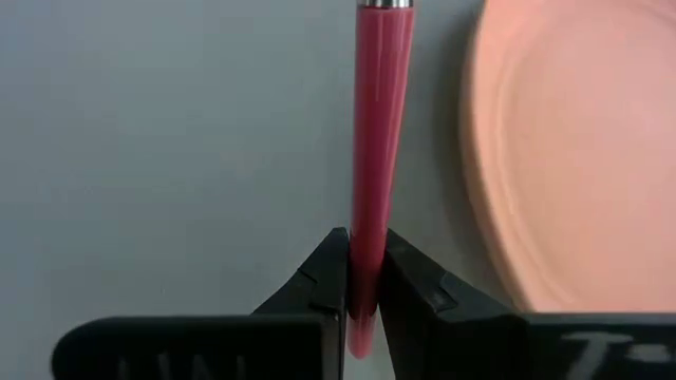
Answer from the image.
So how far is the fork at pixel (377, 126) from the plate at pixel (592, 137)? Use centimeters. 15.7
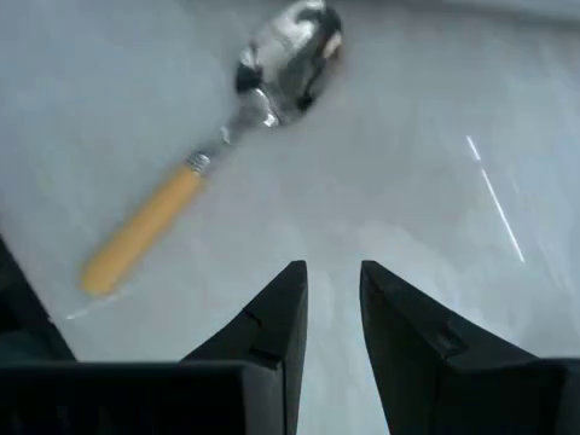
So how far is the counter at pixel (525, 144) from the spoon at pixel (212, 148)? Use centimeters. 15.1
